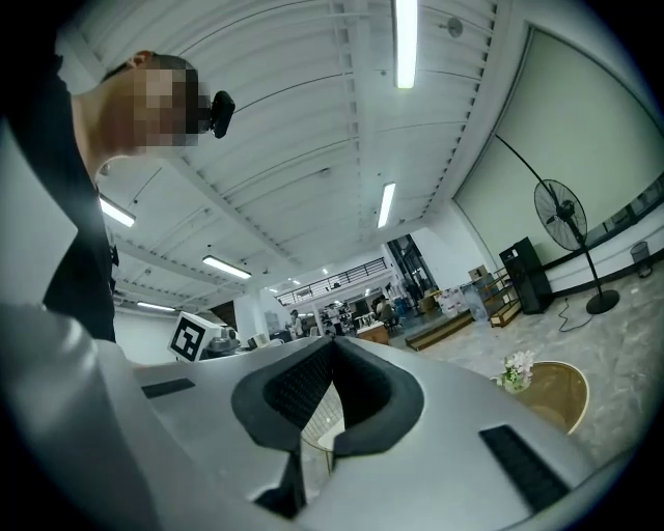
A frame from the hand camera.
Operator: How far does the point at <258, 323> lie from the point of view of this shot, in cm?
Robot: 390 cm.
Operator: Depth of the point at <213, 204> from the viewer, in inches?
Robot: Somewhere near 62 in.
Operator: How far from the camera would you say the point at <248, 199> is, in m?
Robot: I'd say 1.91 m.
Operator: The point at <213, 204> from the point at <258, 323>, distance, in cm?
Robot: About 337 cm, straight-line.
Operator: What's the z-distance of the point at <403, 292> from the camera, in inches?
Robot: The camera is 204 in from the point at <403, 292>.
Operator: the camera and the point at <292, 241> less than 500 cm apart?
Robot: yes
